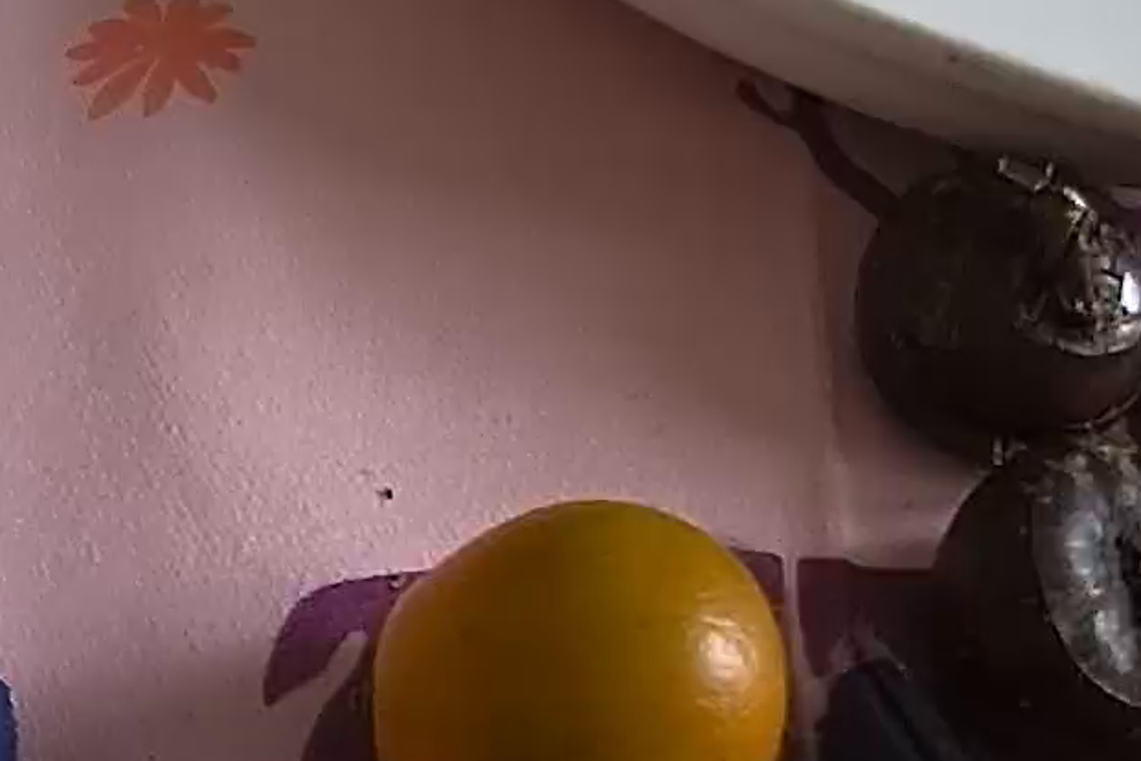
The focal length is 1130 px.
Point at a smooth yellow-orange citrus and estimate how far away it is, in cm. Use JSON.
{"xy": [579, 692], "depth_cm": 8.9}
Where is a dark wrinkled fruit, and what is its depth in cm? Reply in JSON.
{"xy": [1090, 583], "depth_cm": 10.3}
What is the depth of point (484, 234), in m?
0.159
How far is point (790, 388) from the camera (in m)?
0.144
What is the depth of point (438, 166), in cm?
16.7
